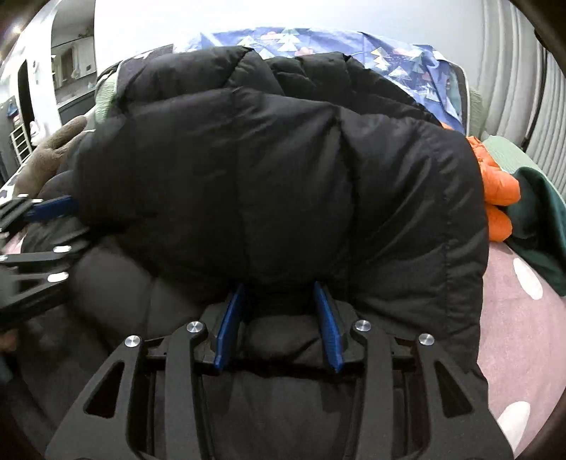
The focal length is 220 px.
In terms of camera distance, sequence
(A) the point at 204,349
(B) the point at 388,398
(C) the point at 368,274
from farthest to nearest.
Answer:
(C) the point at 368,274
(A) the point at 204,349
(B) the point at 388,398

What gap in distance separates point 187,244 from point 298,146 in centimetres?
6.6

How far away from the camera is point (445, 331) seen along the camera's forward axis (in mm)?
87

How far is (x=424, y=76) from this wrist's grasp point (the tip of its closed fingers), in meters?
1.06

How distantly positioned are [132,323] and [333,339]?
9.1cm

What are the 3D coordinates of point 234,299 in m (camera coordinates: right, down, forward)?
(-0.020, 0.030, 0.091)

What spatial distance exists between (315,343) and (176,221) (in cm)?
8.5

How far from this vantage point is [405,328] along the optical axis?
0.09 m

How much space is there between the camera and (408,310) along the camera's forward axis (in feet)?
0.31

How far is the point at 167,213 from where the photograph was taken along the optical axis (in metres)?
0.09

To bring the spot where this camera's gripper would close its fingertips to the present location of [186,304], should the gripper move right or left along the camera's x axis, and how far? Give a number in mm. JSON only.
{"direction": "left", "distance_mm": 47}

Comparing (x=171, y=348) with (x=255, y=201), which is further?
(x=255, y=201)

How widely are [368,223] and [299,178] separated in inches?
1.65

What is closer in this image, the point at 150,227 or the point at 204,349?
the point at 204,349

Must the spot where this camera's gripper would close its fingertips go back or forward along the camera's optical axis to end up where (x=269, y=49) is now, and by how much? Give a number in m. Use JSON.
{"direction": "forward", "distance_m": 0.569}

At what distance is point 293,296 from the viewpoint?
0.363 ft

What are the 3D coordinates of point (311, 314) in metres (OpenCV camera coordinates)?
(0.016, 0.043, 0.108)

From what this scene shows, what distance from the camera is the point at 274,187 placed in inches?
3.62

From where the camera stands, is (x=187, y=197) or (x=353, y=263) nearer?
(x=187, y=197)

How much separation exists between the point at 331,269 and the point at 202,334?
2.70 inches

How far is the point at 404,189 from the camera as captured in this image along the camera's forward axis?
0.317 ft

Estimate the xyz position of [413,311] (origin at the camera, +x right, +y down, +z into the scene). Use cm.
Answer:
(7.0, 4.2, 9.4)

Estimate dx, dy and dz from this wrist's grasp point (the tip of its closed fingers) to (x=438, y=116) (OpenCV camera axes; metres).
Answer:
(0.671, -0.527, 0.526)

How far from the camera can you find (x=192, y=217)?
0.09 m

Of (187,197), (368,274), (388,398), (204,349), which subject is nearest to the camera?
(388,398)

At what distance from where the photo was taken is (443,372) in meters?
0.04
